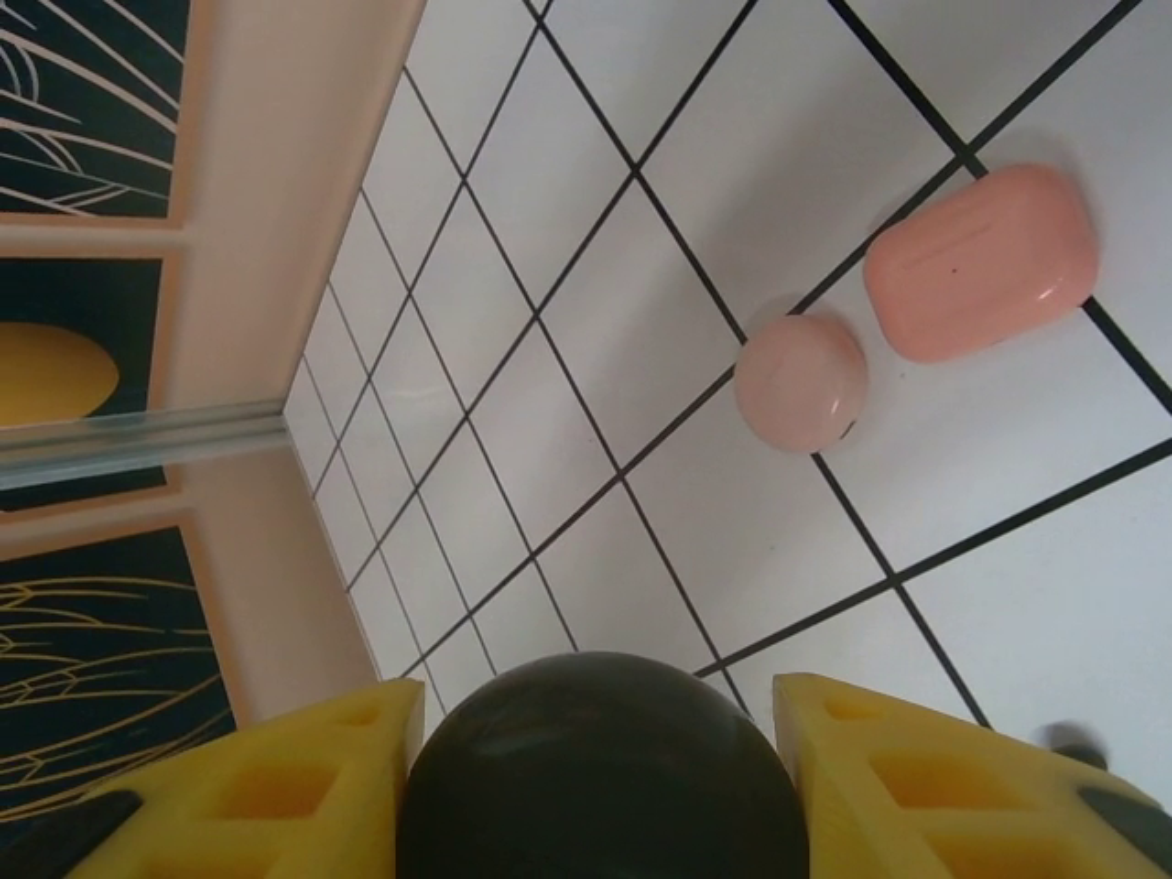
**In the photo, does the oblong pink case at pixel (980, 260) lie right or left of the round pink case at pixel (801, 381)?**
Right

**Does the round pink case at pixel (801, 381) come in narrower than 0.79in? (Y/N)**
N

